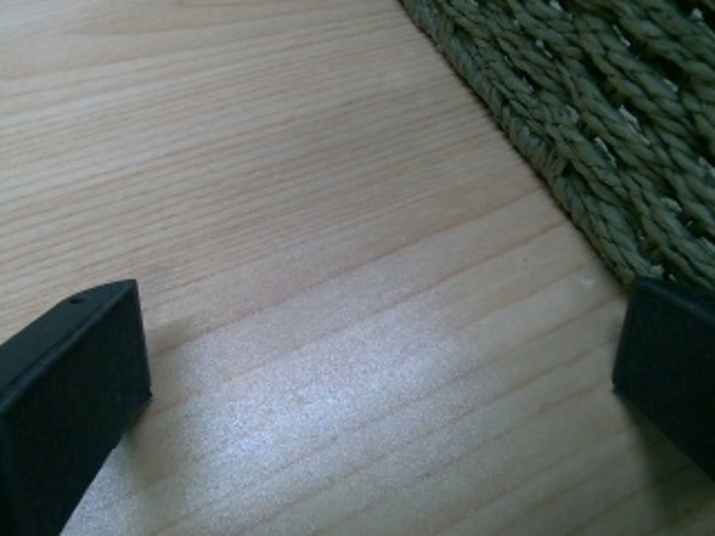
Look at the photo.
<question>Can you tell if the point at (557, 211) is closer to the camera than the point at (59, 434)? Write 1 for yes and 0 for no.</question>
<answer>0</answer>
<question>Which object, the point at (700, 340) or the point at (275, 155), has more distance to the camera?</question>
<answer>point at (275, 155)</answer>
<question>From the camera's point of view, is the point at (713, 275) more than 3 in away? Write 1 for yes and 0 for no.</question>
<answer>1</answer>
